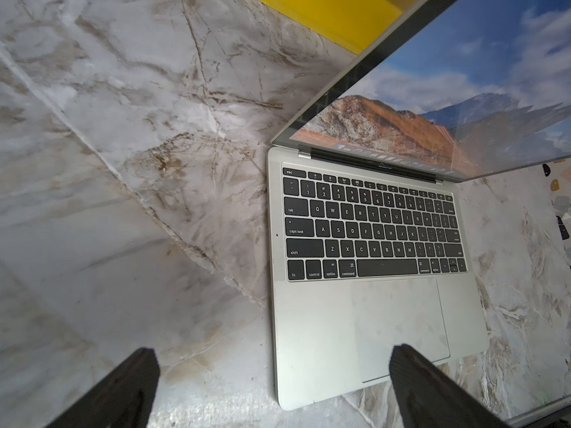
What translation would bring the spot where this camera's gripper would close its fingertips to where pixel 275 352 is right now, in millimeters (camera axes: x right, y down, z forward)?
(-4, 50, 95)

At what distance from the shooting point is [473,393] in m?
0.292

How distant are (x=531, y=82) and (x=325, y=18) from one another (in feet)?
0.744

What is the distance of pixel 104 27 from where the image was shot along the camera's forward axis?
0.190 m

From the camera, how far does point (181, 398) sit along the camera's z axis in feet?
0.511

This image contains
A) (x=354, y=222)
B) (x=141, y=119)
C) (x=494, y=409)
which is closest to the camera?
(x=141, y=119)

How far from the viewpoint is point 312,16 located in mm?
294

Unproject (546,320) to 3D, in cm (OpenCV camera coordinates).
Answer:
(43.8, 16.7, 41.8)

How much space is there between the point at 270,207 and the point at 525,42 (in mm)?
179

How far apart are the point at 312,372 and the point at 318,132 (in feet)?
0.639

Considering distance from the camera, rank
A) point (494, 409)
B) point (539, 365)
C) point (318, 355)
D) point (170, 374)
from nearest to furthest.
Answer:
point (170, 374), point (318, 355), point (494, 409), point (539, 365)

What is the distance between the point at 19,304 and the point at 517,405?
541mm

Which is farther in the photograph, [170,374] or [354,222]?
[354,222]

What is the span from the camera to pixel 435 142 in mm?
240

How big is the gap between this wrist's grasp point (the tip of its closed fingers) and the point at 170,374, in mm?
109

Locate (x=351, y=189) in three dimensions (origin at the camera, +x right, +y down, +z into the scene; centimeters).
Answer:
(7.2, -2.4, 26.9)

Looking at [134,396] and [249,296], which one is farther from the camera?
[249,296]

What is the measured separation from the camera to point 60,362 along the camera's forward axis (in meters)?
0.132

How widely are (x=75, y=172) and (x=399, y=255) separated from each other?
0.308 m

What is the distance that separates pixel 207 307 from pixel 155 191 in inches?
3.57

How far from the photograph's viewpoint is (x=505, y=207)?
1.447ft

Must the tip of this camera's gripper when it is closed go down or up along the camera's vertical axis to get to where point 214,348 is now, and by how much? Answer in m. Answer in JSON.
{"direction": "down", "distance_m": 0.039}

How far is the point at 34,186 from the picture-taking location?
14.6 centimetres

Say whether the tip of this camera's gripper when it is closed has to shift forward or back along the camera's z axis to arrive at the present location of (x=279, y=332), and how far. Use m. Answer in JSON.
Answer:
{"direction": "forward", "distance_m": 0.102}

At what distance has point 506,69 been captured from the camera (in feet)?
0.499

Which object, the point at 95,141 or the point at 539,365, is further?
the point at 539,365

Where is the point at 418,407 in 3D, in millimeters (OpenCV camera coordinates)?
(45, 61, 81)
